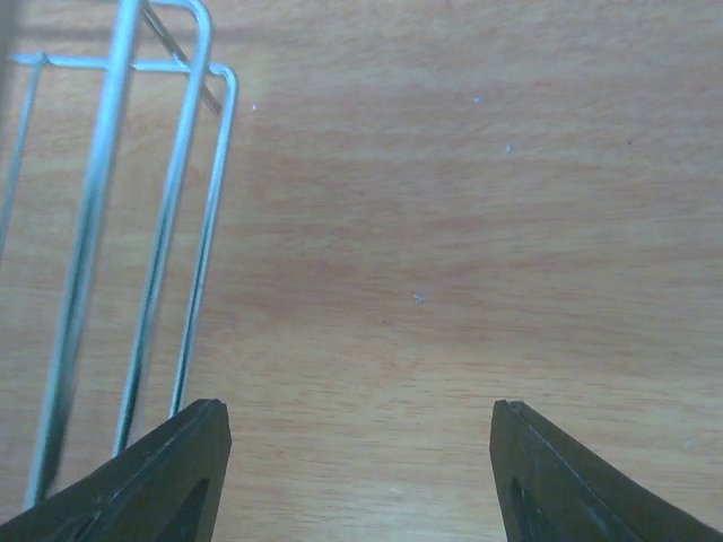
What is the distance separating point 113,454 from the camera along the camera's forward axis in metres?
0.152

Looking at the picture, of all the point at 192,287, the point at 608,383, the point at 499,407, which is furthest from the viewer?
the point at 192,287

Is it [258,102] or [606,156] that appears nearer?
[606,156]

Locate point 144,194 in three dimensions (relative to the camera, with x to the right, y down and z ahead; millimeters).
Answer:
(-77, -26, 159)

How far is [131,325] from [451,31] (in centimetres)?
14.8

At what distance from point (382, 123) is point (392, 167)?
1.5cm

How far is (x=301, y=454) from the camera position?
0.141m

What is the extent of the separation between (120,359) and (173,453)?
102 mm

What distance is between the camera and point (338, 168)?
0.147m

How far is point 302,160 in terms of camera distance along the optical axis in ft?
0.490

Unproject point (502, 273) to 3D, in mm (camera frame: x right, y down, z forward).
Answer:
(44, 2, 135)

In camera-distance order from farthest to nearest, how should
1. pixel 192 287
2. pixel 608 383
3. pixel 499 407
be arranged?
pixel 192 287
pixel 608 383
pixel 499 407

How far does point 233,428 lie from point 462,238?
97mm

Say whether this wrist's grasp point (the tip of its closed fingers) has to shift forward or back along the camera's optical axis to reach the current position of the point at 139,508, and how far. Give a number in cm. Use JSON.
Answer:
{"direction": "back", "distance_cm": 3.5}

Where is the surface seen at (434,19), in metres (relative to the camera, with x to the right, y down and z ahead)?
(0.025, -0.082, 0.146)

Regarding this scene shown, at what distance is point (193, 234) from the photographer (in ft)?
0.506

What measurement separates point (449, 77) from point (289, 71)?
5.4 centimetres

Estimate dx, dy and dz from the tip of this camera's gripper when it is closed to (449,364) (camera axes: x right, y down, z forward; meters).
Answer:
(0.027, -0.004, 0.040)

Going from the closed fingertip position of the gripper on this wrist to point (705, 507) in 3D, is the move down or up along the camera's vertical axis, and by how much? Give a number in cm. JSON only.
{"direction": "down", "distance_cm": 3.2}

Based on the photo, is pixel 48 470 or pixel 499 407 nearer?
pixel 499 407

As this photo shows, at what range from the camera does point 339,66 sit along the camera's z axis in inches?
5.91

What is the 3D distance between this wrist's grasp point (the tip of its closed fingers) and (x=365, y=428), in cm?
4.6

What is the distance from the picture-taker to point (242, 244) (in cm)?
15.1

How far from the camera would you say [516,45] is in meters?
0.140

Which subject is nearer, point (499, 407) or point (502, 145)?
point (499, 407)

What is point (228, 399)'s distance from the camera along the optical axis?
14.7 cm

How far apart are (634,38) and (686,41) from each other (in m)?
0.014
